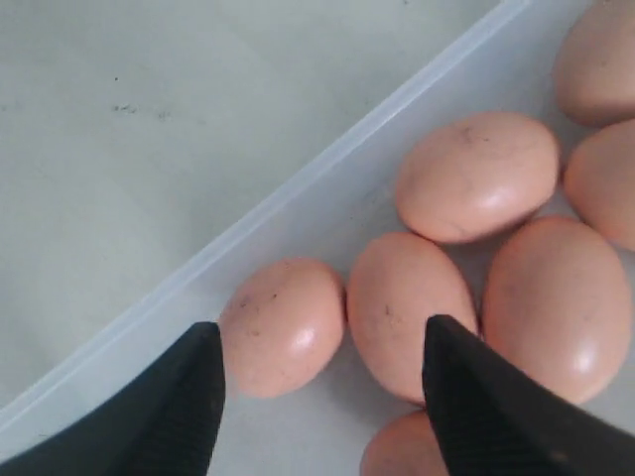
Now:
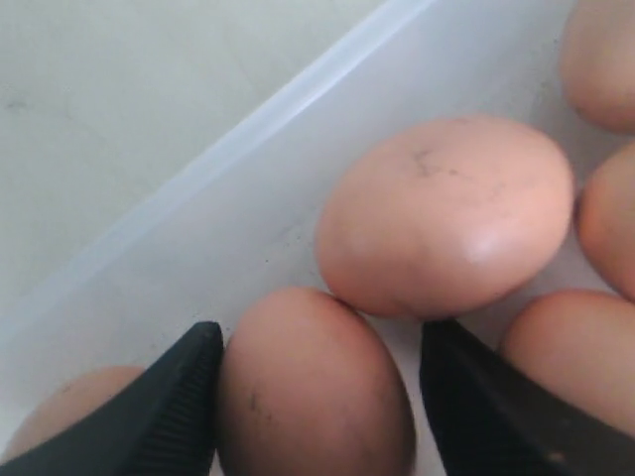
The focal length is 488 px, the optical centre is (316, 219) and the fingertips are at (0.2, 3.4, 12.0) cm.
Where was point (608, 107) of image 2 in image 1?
[580, 110]
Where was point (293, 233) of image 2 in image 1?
[370, 197]
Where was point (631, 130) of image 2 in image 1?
[597, 124]
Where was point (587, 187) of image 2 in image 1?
[569, 160]
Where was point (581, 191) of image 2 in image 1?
[565, 162]
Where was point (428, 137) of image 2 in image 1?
[469, 121]
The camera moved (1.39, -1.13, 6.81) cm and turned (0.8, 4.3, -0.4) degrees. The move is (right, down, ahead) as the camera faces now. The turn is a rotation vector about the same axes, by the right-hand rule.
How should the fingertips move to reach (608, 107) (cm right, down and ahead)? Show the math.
Match in image 1: (580, 110)
Lens distortion: small
With the camera's turn undone = (580, 110) rotated by (-0.8, -4.3, 0.4) degrees = (534, 123)
Disparity in x = 534 − 608 = -74 px
Pixels from centre = 534 − 316 = 218 px
Depth = (focal length × move right − pixels from centre × move ahead) / disparity = (488 × 1.39 − 218 × 6.81) / (-74) = (678.32 − 1484.58) / (-74) = -806.26 / (-74) = 10.9 cm
Right of the camera = (x − centre x) × depth / focal length = (608 − 316) × 10.9 / 488 = 6.5 cm
Down from the camera = (y − centre y) × depth / focal length = (107 − 219) × 10.9 / 488 = -2.5 cm
Offset = (right, down, depth) − fingertips = (6.5, -2.5, 10.9) − (0.2, 3.4, 12.0) = (6.3, -5.9, -1.1) cm
Would the fingertips close on that exact spot? no
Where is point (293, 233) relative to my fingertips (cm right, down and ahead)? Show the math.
Match in image 1: (370, 197)
Lens distortion: small
With the camera's turn undone = (370, 197) rotated by (-0.8, -4.3, 0.4) degrees = (333, 204)
Disparity in x = 333 − 293 = 40 px
Pixels from centre = 333 − 316 = 17 px
Depth = (focal length × move right − pixels from centre × move ahead) / disparity = (488 × 1.39 − 17 × 6.81) / 40 = (678.32 − 115.77) / 40 = 562.55 / 40 = 14.1 cm
Right of the camera = (x − centre x) × depth / focal length = (293 − 316) × 14.1 / 488 = -0.7 cm
Down from the camera = (y − centre y) × depth / focal length = (233 − 219) × 14.1 / 488 = 0.4 cm
Offset = (right, down, depth) − fingertips = (-0.7, 0.4, 14.1) − (0.2, 3.4, 12.0) = (-0.9, -3.0, 2.1) cm
Would the fingertips close on that exact spot? no
